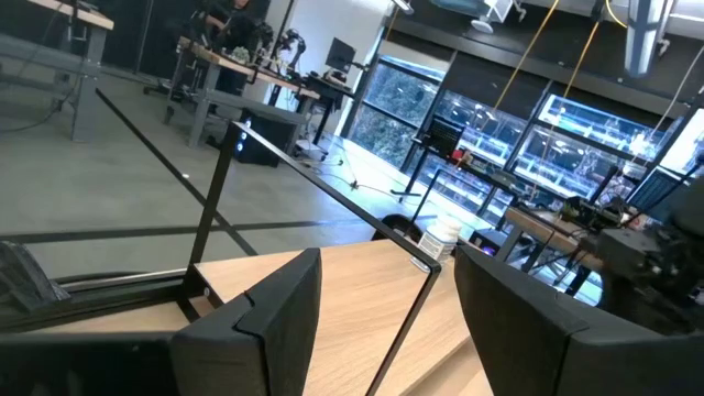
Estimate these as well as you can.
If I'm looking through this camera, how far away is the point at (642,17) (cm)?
The camera is 299.8 centimetres from the point at (642,17).
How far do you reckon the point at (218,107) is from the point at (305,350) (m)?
Roughly 3.621 metres in a straight line.
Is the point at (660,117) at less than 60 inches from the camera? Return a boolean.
False
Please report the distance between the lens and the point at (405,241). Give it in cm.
That's 19.7 centimetres.
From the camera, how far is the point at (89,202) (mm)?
It's about 1821 millimetres away.
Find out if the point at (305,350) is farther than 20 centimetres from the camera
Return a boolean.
False
